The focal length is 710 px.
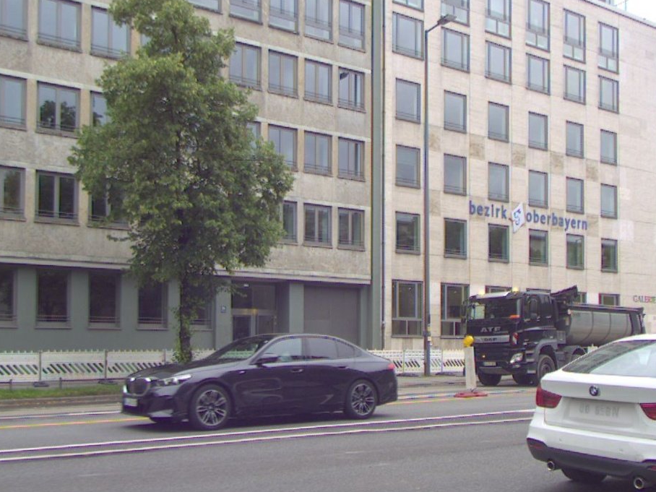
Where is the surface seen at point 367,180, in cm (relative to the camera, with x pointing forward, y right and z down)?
(3286, 173, -280)

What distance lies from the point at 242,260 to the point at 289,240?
20.7 ft

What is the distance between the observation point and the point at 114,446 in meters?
8.33

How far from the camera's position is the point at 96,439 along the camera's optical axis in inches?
344

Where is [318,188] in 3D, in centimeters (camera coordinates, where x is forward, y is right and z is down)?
(3116, -48, -237)

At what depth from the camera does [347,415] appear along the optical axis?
39.8 ft

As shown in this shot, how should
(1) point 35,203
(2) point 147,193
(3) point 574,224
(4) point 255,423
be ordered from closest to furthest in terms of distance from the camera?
(4) point 255,423 < (2) point 147,193 < (1) point 35,203 < (3) point 574,224

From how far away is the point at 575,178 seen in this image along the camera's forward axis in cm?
4122

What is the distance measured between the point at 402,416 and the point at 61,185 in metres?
21.6

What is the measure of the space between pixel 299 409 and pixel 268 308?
699 inches

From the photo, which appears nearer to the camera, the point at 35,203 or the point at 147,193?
the point at 147,193

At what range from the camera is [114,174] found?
19.5m

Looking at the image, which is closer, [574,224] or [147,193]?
[147,193]

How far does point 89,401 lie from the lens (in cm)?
1567

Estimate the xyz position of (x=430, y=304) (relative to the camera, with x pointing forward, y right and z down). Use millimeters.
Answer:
(34357, 4877, 2721)

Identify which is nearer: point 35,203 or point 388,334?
point 35,203

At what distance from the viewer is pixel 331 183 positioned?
104 ft

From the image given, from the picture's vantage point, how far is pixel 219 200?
20.1m

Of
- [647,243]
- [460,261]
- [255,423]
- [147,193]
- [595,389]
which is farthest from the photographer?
[647,243]

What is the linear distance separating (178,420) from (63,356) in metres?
13.2

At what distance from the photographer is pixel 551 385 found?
5.46 meters

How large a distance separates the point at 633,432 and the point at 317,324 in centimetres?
2634

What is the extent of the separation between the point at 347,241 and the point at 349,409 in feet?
61.9
